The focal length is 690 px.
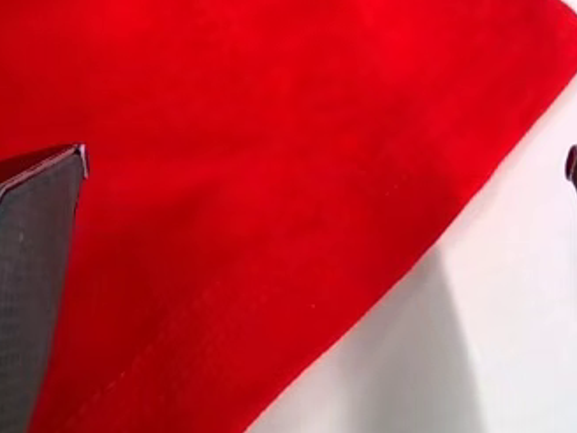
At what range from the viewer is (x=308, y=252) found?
0.12 m

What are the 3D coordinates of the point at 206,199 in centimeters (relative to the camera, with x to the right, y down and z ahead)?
(-1.4, -0.3, 12.3)

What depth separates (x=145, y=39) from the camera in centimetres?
13.6

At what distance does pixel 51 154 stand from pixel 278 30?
0.07 m

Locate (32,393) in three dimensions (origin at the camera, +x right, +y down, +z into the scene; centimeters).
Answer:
(-2.9, 2.0, 7.9)

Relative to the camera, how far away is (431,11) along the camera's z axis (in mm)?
157

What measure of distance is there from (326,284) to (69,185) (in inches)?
1.93

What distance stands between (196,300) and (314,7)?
0.07 metres

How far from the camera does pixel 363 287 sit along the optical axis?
123 millimetres

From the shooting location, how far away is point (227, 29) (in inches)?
5.61

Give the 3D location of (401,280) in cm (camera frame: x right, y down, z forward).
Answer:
(2.0, 1.1, 12.5)

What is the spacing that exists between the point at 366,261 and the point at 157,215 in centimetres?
3.8

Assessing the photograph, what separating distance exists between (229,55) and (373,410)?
73mm

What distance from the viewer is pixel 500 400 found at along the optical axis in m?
0.12

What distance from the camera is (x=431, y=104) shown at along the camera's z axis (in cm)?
14.5

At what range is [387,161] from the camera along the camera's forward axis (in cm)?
13.7

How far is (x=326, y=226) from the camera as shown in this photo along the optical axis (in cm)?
12.7
